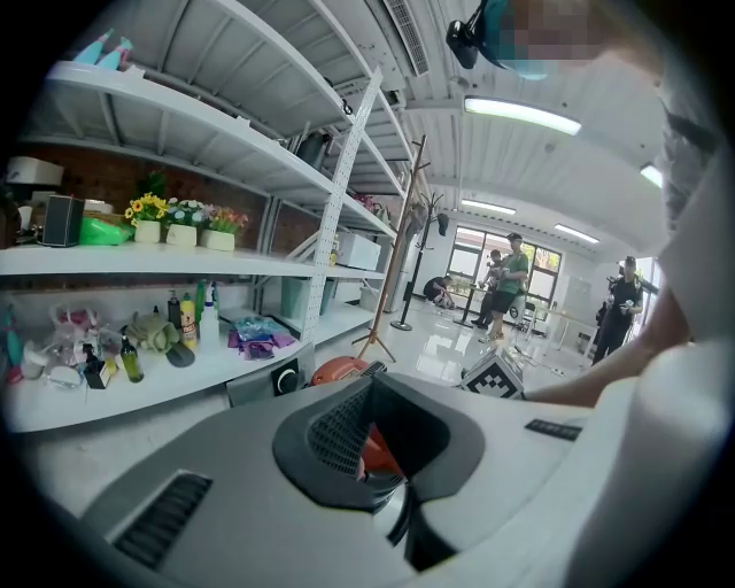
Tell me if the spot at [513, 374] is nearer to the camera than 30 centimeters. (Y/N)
Y
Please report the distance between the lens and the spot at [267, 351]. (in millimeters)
704 millimeters.
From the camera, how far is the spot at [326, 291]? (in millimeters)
Around 1313 millimeters.
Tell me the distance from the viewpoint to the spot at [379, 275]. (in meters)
1.67 meters, roughly.
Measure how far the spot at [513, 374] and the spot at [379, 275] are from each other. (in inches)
~60 inches
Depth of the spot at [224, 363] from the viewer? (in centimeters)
Somewhere near 56 centimeters.
